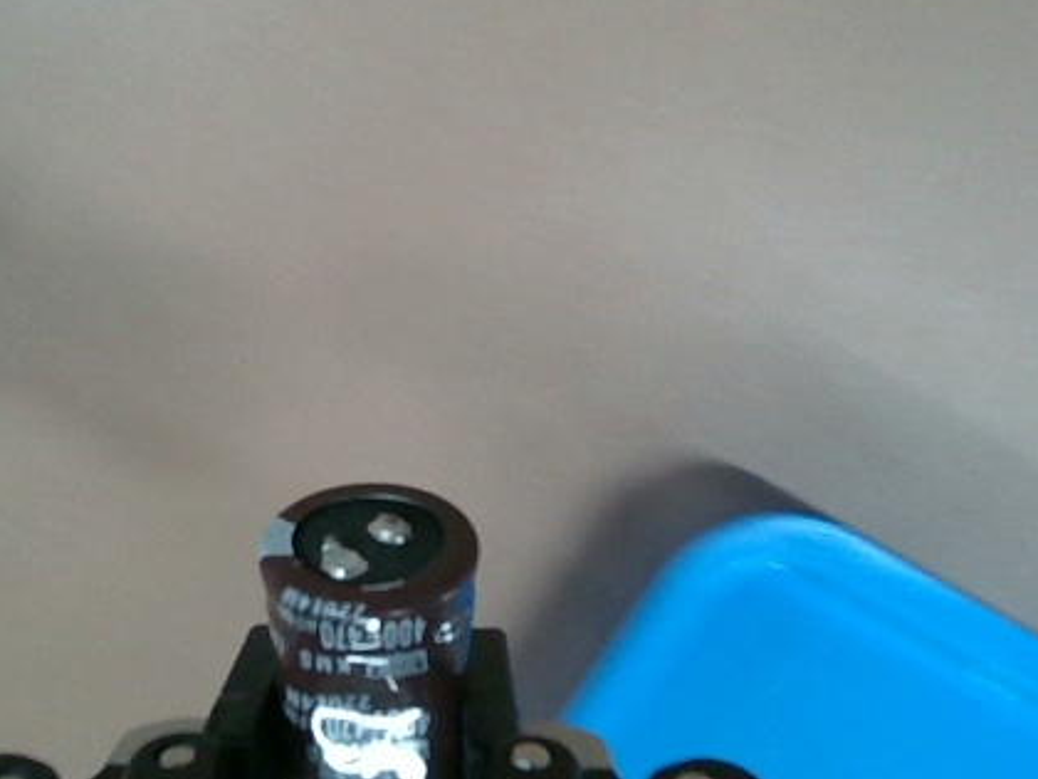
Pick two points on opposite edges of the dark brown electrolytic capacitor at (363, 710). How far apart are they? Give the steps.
Real size ≈ 2.4 cm
Edges: (285, 710), (460, 710)
Size in the image = 460 - 285 = 175 px
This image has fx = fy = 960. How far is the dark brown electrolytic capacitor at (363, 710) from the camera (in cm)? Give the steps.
Depth = focal length × real size / size in the image = 960 × 2.4 / 175 = 13.2 cm
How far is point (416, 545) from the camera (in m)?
0.131
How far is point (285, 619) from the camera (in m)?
0.125
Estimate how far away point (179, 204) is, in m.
0.260
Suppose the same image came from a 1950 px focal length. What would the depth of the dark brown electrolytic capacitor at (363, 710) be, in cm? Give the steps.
Depth = focal length × real size / size in the image = 1950 × 2.4 / 175 = 26.7 cm
